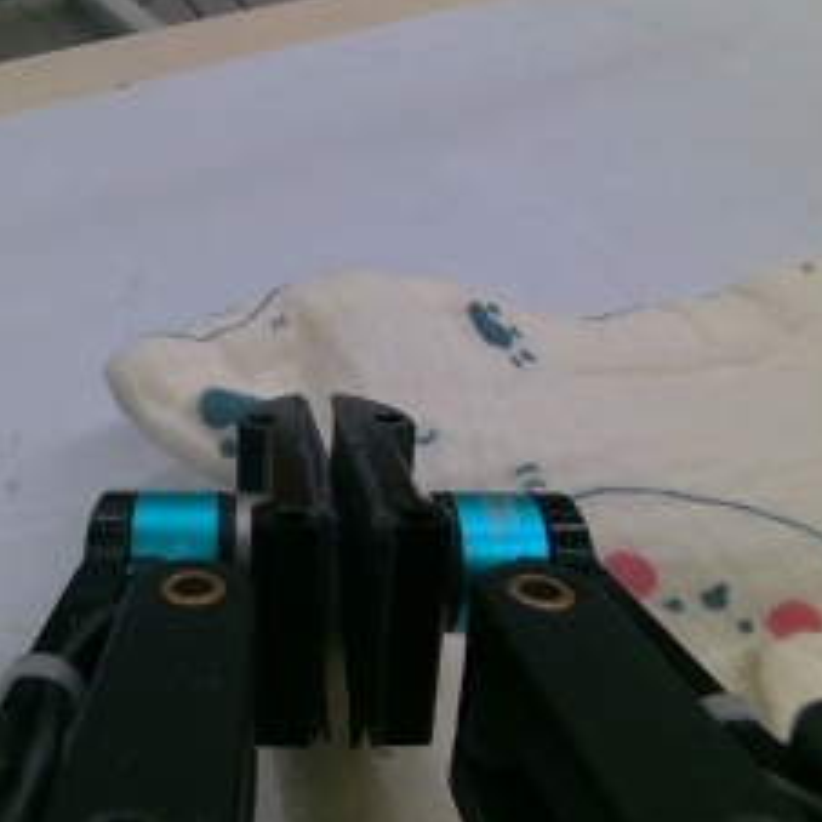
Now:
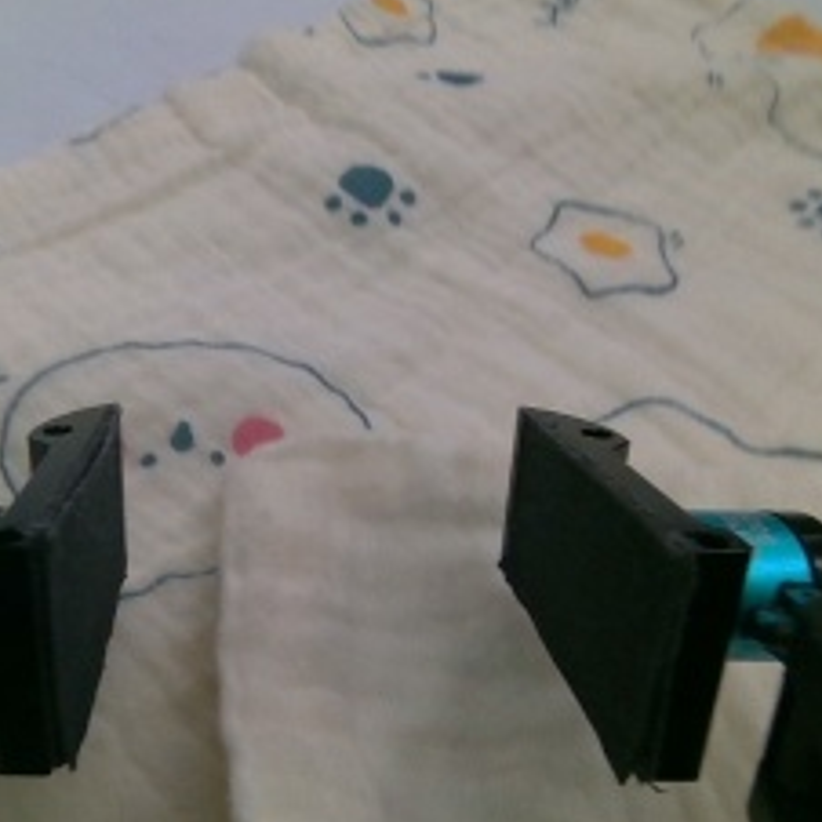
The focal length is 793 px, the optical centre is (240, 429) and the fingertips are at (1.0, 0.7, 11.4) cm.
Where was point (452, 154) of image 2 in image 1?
out of view
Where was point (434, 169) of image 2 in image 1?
out of view
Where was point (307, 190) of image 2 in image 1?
out of view
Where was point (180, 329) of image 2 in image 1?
[726, 487]
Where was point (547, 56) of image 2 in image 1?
out of view
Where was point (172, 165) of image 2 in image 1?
[691, 352]
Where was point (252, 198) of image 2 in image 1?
[777, 391]
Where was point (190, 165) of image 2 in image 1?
[709, 356]
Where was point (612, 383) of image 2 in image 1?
out of view
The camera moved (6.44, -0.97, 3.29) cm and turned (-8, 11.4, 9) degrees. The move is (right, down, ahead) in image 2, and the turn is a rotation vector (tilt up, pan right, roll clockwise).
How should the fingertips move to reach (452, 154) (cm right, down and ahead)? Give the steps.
Match in image 1: out of view, so can't triangulate
Depth by eye ≈ 17.2 cm
Right of the camera = (x − centre x) × depth / focal length = (452 − 240) × 17.2 / 793 = 4.6 cm
Down from the camera = (y − centre y) × depth / focal length = (154 − 429) × 17.2 / 793 = -6.0 cm
Offset = (right, down, depth) − fingertips = (4.6, -6.0, 17.2) − (1.0, 0.7, 11.4) = (3.6, -6.7, 5.8) cm
Is that point where the fingertips would close? no
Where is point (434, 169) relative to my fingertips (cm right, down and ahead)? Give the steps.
Match in image 1: out of view, so can't triangulate
Depth by eye ≈ 16.9 cm
Right of the camera = (x − centre x) × depth / focal length = (434 − 240) × 16.9 / 793 = 4.1 cm
Down from the camera = (y − centre y) × depth / focal length = (169 − 429) × 16.9 / 793 = -5.5 cm
Offset = (right, down, depth) − fingertips = (4.1, -5.5, 16.9) − (1.0, 0.7, 11.4) = (3.1, -6.2, 5.5) cm
Is that point where the fingertips would close? no
